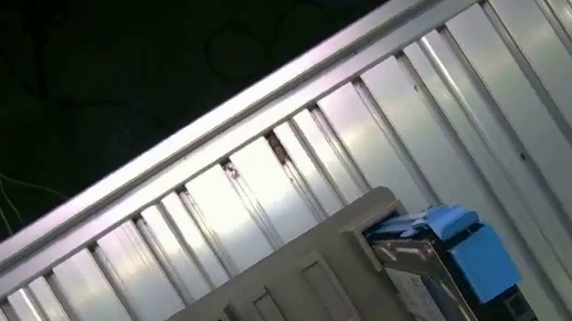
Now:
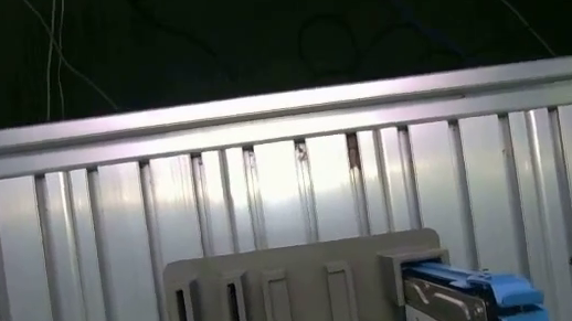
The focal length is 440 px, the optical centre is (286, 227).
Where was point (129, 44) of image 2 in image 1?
[55, 134]
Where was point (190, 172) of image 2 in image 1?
[139, 235]
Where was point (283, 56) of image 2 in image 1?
[200, 82]
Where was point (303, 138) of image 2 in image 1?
[227, 157]
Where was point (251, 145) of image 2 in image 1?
[182, 185]
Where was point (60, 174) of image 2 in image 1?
[21, 292]
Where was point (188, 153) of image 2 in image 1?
[129, 219]
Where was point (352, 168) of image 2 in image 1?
[284, 163]
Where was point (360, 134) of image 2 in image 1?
[277, 129]
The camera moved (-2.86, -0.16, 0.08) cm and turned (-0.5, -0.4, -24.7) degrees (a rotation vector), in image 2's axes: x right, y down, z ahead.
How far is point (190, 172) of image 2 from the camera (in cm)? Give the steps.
In image 1: (139, 235)
Lens distortion: small
With the camera's turn undone = (139, 235) rotated by (0.5, 0.4, 24.7) degrees = (153, 170)
Parallax in x = 153 - 190 = -37 px
Pixels from centre = 153 - 286 = -133 px
Depth = (focal length * move right - pixels from centre * move ahead) / parallax = (440 * (-2.86) - (-133) * 0.08) / (-37) = (-1258.4 - (-10.64)) / (-37) = -1247.76 / (-37) = 33.7 cm
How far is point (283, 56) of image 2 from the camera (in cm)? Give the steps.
In image 1: (200, 82)
Lens distortion: small
With the camera's turn undone = (200, 82) rotated by (0.5, 0.4, 24.7) degrees = (272, 56)
Parallax in x = 272 - 283 = -11 px
Pixels from centre = 272 - 286 = -14 px
Depth = (focal length * move right - pixels from centre * move ahead) / parallax = (440 * (-2.86) - (-14) * 0.08) / (-11) = (-1258.4 - (-1.12)) / (-11) = -1257.28 / (-11) = 114.3 cm
